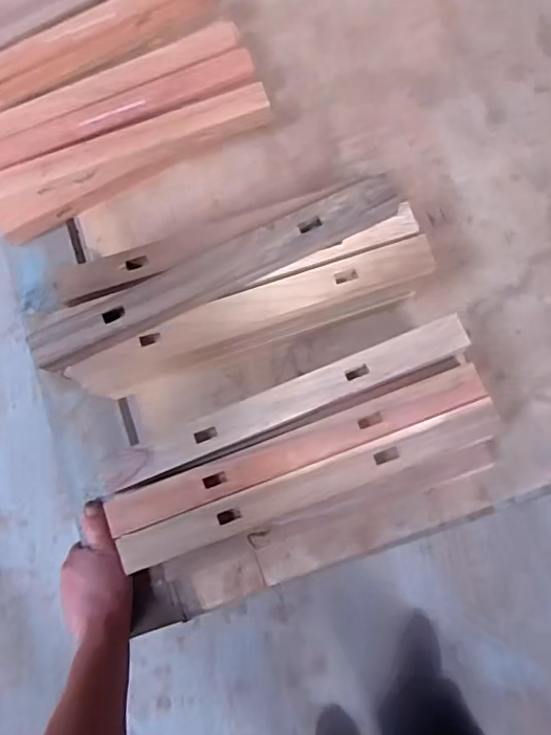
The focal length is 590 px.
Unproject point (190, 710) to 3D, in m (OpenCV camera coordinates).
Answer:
(-0.176, 0.707, 1.215)

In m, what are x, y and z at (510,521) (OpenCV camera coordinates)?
(0.485, 0.318, 1.214)

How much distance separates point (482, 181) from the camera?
2.060 feet

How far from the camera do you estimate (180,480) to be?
0.48 metres

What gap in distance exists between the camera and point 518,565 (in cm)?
121.0

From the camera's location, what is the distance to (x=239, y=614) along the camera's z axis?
1.23 meters

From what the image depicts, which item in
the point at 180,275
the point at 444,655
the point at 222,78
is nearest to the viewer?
the point at 180,275

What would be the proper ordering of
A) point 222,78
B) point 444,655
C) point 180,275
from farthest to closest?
point 444,655 → point 222,78 → point 180,275

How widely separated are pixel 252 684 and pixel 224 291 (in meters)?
1.02

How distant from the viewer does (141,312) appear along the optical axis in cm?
48.9

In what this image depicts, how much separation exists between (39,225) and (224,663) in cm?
98.1

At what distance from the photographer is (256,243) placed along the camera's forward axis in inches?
19.20

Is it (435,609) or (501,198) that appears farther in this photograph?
(435,609)

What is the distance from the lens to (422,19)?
661mm

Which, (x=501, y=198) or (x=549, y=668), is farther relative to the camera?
(x=549, y=668)

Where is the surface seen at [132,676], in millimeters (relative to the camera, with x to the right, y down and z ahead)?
(-290, 627, 1194)

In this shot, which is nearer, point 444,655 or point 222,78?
point 222,78

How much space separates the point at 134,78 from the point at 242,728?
1.20 metres

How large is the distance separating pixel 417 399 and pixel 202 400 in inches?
9.07

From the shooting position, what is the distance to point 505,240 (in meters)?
0.62

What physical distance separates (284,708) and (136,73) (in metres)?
1.17

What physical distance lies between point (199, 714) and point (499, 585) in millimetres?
674

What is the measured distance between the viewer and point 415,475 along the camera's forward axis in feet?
1.85
